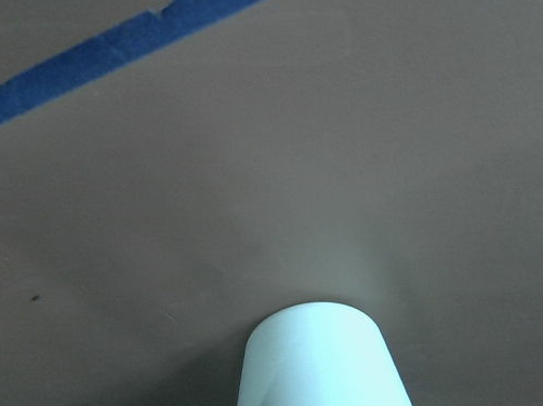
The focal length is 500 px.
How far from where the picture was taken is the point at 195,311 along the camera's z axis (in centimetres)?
20.0

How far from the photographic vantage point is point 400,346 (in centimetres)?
22.4

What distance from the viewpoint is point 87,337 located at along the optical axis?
8.15 inches

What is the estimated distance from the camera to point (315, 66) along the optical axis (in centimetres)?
13.7

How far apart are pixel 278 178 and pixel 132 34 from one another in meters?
0.06

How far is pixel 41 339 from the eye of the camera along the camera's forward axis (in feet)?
0.68

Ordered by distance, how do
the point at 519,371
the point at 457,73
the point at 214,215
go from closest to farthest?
the point at 457,73 → the point at 214,215 → the point at 519,371

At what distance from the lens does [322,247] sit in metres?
0.18

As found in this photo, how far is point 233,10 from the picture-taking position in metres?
0.13

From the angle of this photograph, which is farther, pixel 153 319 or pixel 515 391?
pixel 515 391

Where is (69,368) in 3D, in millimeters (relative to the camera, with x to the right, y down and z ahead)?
(-87, 72, 221)

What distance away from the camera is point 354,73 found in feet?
0.46

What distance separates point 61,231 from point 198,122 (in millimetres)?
63

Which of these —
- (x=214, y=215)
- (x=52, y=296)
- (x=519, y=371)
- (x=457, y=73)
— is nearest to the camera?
(x=457, y=73)

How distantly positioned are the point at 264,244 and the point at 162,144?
52 mm

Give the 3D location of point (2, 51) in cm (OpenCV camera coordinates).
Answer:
(-6.8, -3.9, 13.0)

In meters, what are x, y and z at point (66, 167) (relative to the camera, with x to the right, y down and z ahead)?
(-0.061, -0.011, 0.154)

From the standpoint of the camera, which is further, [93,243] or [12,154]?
[93,243]

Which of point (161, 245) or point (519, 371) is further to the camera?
point (519, 371)

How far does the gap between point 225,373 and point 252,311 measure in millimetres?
46

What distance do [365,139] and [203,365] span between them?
0.429 ft

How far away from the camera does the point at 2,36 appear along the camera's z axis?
12.8cm
